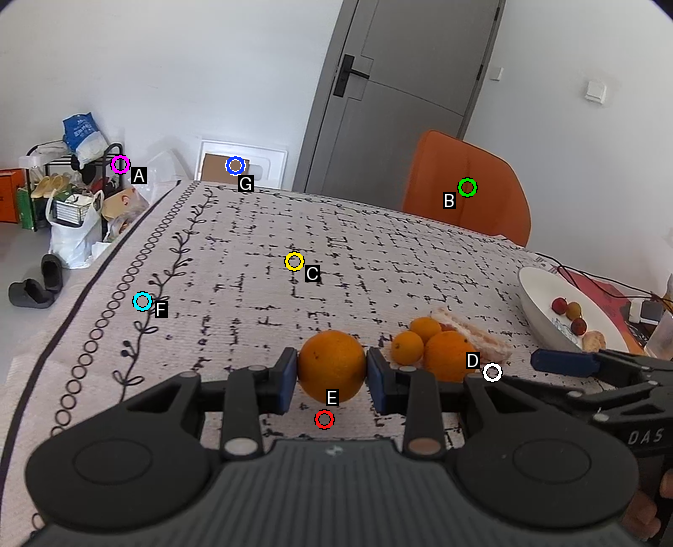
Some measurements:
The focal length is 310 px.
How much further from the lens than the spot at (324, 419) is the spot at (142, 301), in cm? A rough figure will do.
~3 cm
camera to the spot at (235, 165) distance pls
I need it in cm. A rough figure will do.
~149 cm
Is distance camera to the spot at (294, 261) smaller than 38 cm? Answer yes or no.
yes
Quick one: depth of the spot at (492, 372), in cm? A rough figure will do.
~24 cm
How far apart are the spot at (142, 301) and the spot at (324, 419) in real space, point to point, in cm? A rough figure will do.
~15 cm
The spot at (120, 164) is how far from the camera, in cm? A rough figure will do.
~136 cm
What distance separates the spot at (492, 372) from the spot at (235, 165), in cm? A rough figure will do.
~156 cm
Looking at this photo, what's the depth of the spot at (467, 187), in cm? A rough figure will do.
~82 cm
